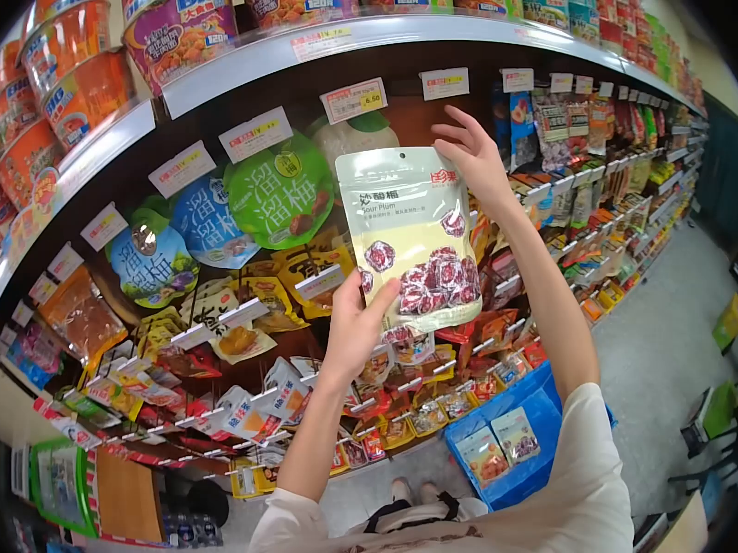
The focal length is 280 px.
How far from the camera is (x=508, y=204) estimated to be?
0.994ft

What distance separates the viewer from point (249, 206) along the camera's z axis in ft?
1.239

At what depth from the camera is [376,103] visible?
311 millimetres

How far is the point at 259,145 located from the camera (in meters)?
0.296

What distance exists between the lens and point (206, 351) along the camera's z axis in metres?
0.633

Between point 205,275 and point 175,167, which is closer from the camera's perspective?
point 175,167

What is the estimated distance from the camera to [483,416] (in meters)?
0.969

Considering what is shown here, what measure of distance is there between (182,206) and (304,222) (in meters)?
0.201

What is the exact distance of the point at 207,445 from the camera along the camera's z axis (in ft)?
2.869

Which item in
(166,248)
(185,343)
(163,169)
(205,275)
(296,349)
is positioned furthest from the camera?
(296,349)

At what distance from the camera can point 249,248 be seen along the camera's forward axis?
435 mm

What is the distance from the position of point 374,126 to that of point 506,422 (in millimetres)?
1181

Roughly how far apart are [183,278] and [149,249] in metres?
0.079

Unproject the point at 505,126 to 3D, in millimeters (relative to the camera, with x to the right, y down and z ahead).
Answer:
(332, -366, 559)

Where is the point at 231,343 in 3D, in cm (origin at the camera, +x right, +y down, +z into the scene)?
(-32.4, 15.7, 59.7)

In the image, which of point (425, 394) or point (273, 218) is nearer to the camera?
point (273, 218)

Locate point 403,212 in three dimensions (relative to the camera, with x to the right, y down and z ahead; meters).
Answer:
(0.041, -0.076, 0.330)

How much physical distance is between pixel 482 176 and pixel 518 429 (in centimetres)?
110.1

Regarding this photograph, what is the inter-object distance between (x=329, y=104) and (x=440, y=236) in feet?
0.692

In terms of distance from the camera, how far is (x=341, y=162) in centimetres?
32.3

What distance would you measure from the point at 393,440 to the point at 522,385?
2.320ft

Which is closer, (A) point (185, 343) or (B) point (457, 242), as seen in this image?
(B) point (457, 242)

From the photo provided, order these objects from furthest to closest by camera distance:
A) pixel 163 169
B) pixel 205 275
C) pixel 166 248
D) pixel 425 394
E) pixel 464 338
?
pixel 425 394, pixel 464 338, pixel 205 275, pixel 166 248, pixel 163 169
